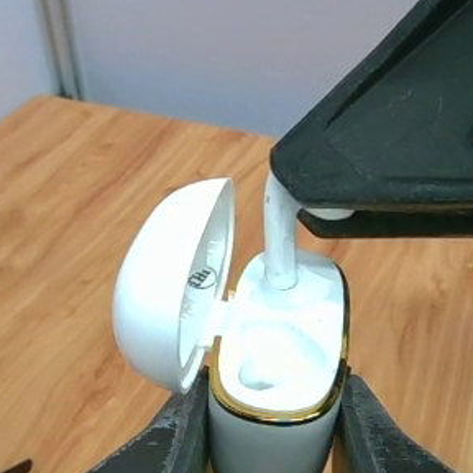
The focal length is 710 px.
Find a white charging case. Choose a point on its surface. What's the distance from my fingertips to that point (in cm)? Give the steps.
Where the fingertips would meet: pixel (277, 387), depth: about 14.9 cm
White charging case: pixel (273, 330), depth: about 12.5 cm
Ahead = object depth - fingertip depth = 12.5 - 14.9 = -2.4 cm
Right of the fingertips: about 0.0 cm
Down from the fingertips: about -1.3 cm
Distance = sqrt(ahead^2 + right^2 + down^2) = sqrt((-2.4)^2 + 0.0^2 + (-1.3)^2) = 2.7 cm
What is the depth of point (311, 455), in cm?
11.6
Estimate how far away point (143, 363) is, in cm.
10.8
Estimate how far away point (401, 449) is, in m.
0.104
